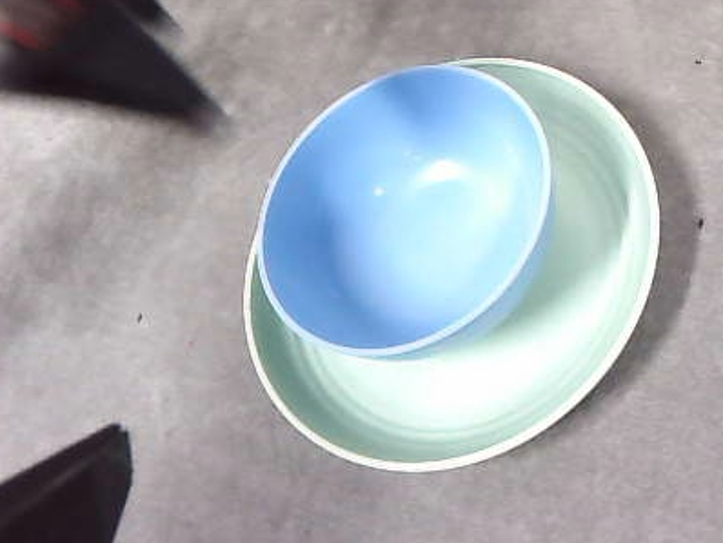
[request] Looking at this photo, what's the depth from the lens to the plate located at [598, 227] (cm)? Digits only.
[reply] 35.8
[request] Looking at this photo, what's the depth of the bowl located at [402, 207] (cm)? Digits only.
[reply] 40.7
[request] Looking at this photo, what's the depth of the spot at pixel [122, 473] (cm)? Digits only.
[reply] 12.7
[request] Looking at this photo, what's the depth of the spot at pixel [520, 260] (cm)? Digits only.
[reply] 30.5
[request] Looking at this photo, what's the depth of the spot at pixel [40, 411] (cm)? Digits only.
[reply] 47.5
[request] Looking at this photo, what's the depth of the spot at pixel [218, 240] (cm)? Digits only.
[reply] 46.4
